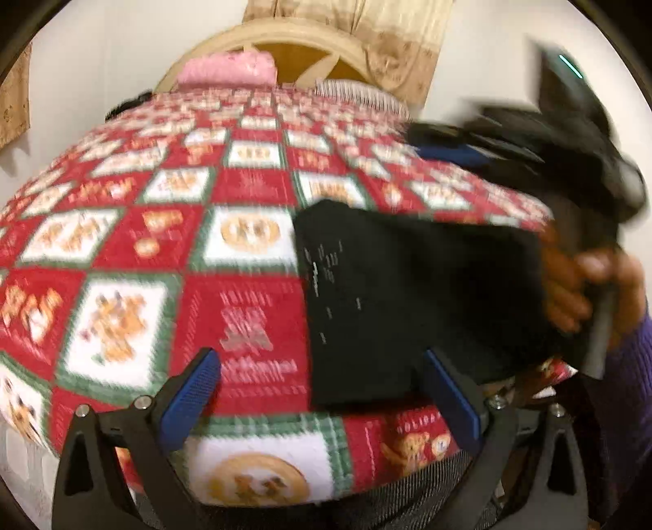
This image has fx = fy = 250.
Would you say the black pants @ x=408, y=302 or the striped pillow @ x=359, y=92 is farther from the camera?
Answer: The striped pillow, by depth.
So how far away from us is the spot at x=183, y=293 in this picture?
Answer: I'd estimate 148 millimeters.
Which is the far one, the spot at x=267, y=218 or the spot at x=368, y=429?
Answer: That's the spot at x=267, y=218.
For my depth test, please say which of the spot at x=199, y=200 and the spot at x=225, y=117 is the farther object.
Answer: The spot at x=225, y=117 is further away.
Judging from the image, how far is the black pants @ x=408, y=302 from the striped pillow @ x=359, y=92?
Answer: That's roughly 1452 millimeters.
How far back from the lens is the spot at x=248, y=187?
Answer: Around 258 millimeters.
